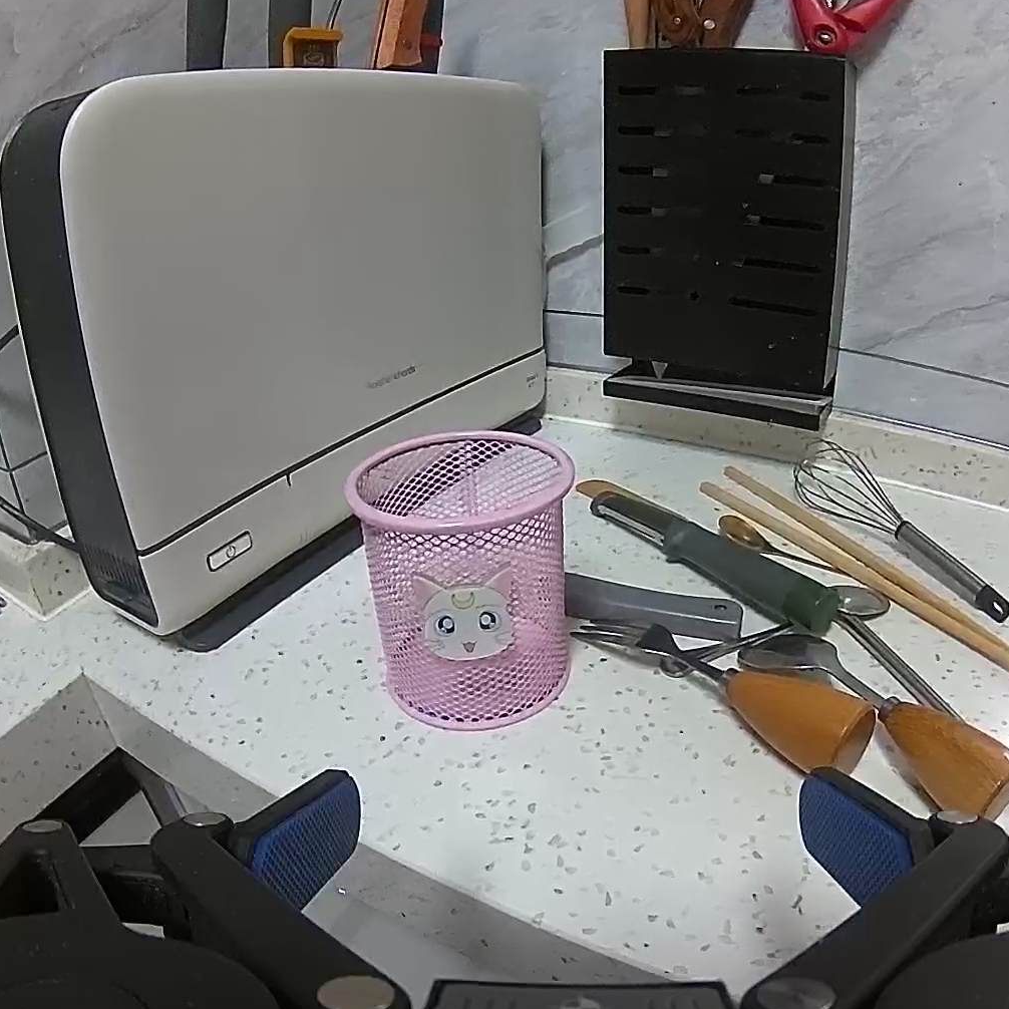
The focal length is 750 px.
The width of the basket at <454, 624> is 8 cm.
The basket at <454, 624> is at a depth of 28 cm.
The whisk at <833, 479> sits 51 cm from the camera.
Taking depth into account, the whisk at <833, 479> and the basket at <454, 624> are 34 cm apart.
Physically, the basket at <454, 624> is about 13 cm in length.
